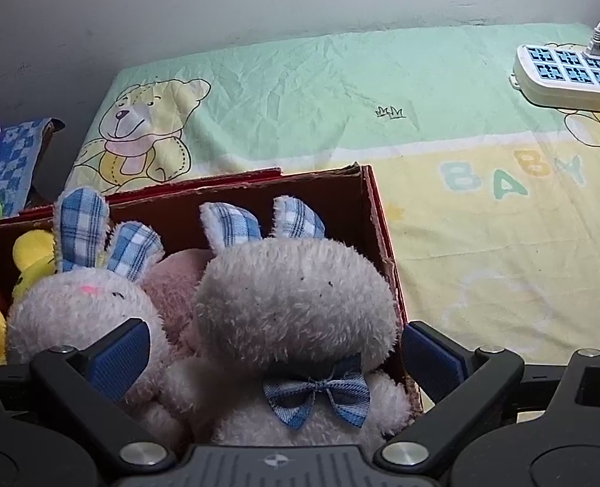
* **viewer distance to pixel (x=488, y=2) (meters):** 0.548
* **lens-to-pixel (x=522, y=466) distance (meters):** 0.052
* **pixel (x=69, y=239) camera depth (meters):** 0.210
* **sensor-to-pixel (x=267, y=283) distance (meters):** 0.150
